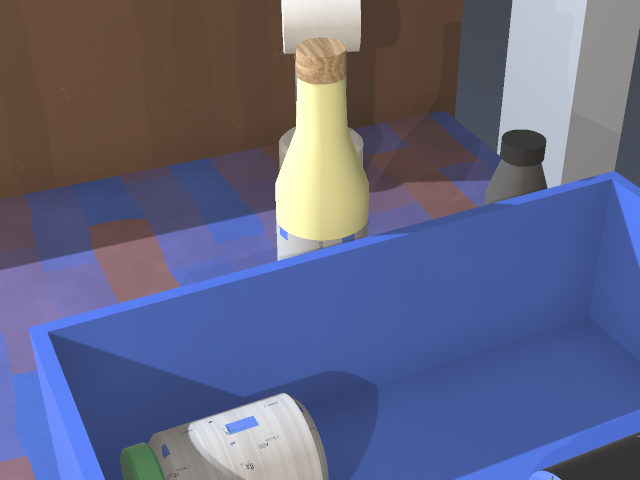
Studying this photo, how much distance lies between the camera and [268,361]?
62.3 centimetres

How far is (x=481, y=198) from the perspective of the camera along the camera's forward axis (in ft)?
2.92

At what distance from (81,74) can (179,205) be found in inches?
5.56

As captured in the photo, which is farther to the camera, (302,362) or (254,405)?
(302,362)

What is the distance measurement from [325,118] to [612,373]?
0.27 m

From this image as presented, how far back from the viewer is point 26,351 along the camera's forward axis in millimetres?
716

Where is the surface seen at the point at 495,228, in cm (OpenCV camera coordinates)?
(11.5, -0.8, 65.2)

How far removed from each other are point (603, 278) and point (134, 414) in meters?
0.34

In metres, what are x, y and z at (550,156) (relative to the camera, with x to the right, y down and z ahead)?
(0.432, -0.157, 1.872)

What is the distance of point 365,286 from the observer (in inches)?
24.70

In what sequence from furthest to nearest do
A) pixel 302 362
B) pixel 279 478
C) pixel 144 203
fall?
pixel 144 203
pixel 302 362
pixel 279 478

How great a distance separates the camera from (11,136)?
87.0cm

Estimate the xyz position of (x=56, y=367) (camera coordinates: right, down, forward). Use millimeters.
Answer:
(-136, 66, 517)

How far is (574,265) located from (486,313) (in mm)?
74

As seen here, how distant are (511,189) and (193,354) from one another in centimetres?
24.6

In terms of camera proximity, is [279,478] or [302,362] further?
[302,362]

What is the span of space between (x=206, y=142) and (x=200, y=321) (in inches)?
15.47

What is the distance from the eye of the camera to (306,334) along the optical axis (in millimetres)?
626

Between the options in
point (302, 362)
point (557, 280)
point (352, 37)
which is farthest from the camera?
point (352, 37)

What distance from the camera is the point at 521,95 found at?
1.92m

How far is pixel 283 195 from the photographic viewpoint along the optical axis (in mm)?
623

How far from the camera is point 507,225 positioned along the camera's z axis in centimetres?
65.5

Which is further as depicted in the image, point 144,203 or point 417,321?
point 144,203
